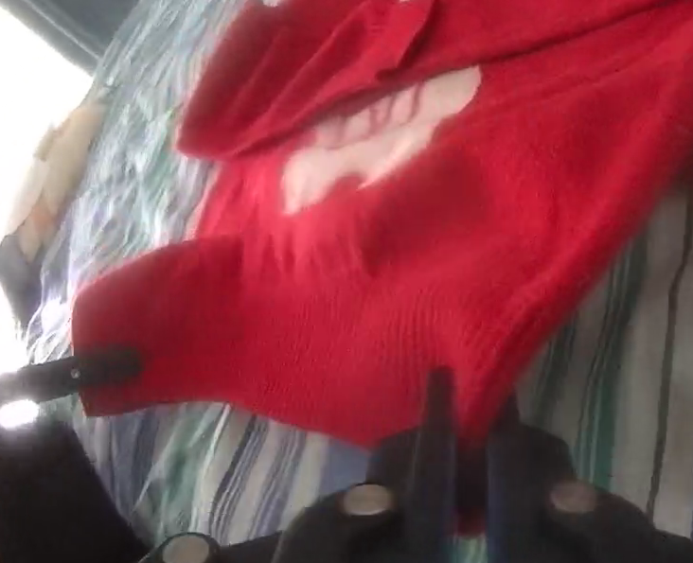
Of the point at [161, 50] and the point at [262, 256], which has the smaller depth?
The point at [262, 256]

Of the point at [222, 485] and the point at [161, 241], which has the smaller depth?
The point at [222, 485]

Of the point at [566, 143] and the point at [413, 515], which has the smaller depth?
The point at [413, 515]

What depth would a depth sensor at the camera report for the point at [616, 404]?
14.5 cm

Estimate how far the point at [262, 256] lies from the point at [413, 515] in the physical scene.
20.2 cm

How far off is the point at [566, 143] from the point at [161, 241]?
35.3 cm

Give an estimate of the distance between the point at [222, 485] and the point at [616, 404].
18.7 cm

